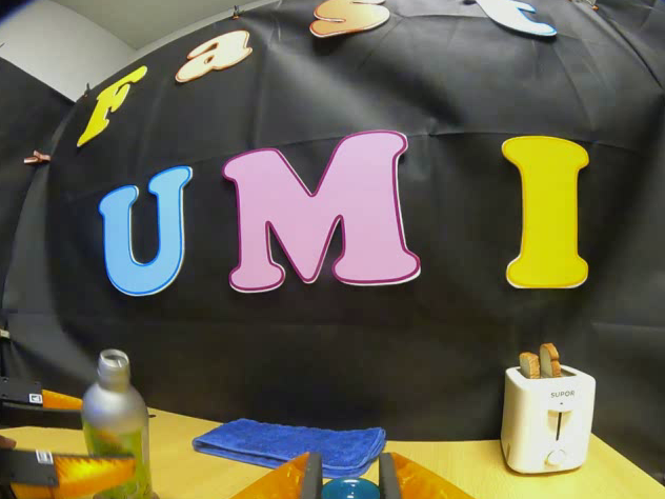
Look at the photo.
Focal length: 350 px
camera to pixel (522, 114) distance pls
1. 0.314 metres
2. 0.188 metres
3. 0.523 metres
3
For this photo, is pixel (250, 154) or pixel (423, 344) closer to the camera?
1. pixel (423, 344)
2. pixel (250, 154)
1
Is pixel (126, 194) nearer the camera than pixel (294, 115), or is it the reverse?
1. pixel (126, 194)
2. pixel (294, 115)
2
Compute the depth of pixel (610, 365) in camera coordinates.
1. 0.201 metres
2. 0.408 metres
2
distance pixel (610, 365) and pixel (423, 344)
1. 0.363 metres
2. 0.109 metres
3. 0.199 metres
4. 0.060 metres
1
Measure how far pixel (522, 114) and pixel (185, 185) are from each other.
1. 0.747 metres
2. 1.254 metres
1
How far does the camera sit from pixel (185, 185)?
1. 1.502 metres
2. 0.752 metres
2
